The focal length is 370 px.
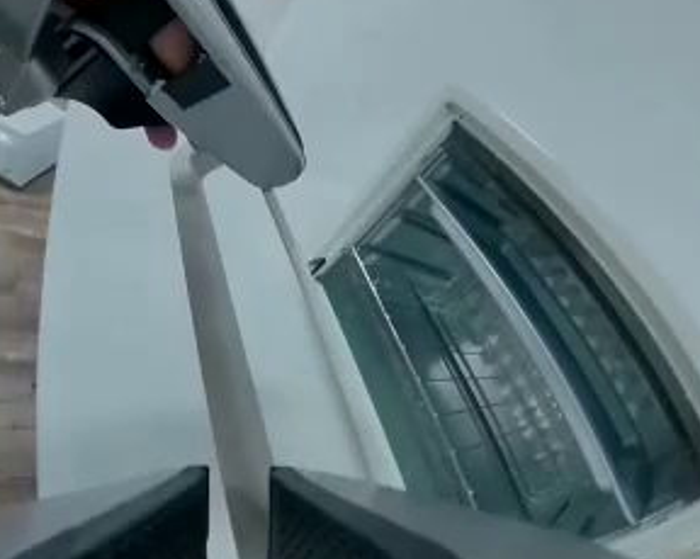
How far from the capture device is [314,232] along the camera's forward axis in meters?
0.571

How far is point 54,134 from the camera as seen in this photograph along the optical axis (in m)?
1.070

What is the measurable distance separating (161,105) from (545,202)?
25.0cm

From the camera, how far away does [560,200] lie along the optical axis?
24.4 cm

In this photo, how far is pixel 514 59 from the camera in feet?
2.048

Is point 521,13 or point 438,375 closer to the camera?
point 438,375

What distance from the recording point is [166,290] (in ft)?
0.968

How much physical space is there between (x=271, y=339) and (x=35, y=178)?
4.855ft

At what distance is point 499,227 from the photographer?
0.481 metres

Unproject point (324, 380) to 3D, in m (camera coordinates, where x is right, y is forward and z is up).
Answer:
(-0.022, 0.351, -0.097)

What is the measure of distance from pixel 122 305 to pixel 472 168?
0.349 metres

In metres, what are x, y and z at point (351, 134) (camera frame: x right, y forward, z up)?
(0.014, 0.877, 0.348)

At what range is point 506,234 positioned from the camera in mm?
503

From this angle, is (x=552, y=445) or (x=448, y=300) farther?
(x=448, y=300)

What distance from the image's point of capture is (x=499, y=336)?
0.506m

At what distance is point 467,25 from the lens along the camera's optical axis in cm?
68.6

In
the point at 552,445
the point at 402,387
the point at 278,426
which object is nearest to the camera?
the point at 278,426

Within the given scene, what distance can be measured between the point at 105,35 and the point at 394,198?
11.75 inches

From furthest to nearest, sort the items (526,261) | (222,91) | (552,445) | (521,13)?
(521,13) > (526,261) > (552,445) > (222,91)

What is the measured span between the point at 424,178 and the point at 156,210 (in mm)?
278

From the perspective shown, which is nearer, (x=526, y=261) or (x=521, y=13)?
(x=526, y=261)

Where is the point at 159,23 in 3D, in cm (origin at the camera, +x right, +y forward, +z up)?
(-5.4, 9.0, 8.2)

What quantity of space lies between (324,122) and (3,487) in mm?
1230
